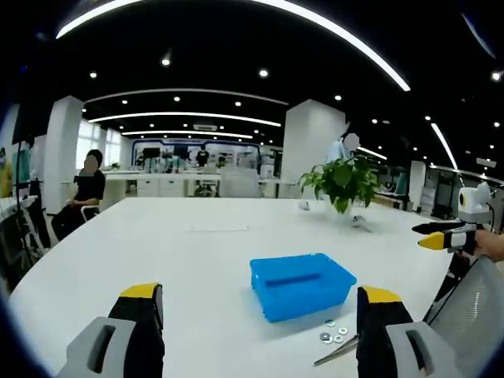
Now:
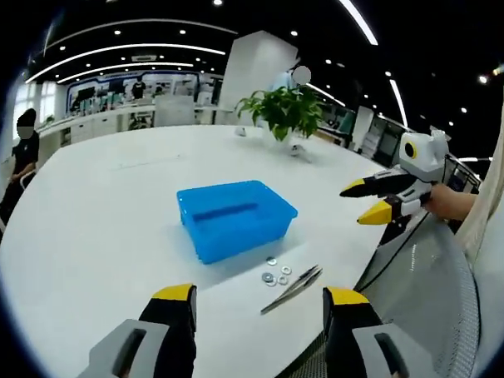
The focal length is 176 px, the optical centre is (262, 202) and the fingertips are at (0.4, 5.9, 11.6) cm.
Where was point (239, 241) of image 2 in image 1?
[304, 304]
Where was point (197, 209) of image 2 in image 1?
[267, 276]
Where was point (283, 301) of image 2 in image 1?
[336, 356]
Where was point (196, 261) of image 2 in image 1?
[262, 319]
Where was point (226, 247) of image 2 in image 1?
[291, 310]
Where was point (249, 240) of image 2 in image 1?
[312, 304]
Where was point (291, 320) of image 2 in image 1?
[341, 372]
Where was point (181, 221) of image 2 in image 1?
[251, 285]
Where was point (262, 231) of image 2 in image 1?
[323, 297]
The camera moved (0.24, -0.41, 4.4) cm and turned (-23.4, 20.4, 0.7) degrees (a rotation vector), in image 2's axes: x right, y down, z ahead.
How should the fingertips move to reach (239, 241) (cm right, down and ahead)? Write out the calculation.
Same point in image 1: (304, 304)
Lens distortion: too large to triangulate
Depth: about 23.1 cm
Right of the camera = (x - centre x) * depth / focal length = (239 - 262) * 23.1 / 176 = -3.0 cm
Down from the camera = (y - centre y) * depth / focal length = (241 - 202) * 23.1 / 176 = 5.1 cm
From the fingertips = (right, down, depth) - fingertips = (-3.0, 5.1, 23.1) - (0.4, 5.9, 11.6) = (-3.4, -0.8, 11.5) cm
Is that point where the fingertips would close? no
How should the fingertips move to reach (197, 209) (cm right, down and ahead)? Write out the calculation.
Same point in image 1: (267, 276)
Lens distortion: small
With the camera's turn undone = (267, 276) rotated by (23.4, -20.4, -0.7) degrees = (204, 202)
Shift in x = 204 - 197 = 7 px, too small to triangulate
Depth: about 29.0 cm
Right of the camera: about -11.2 cm
Down from the camera: about 1.2 cm
From the fingertips = (right, down, depth) - fingertips = (-11.2, 1.2, 29.0) - (0.4, 5.9, 11.6) = (-11.6, -4.7, 17.4) cm
Is that point where the fingertips would close? no
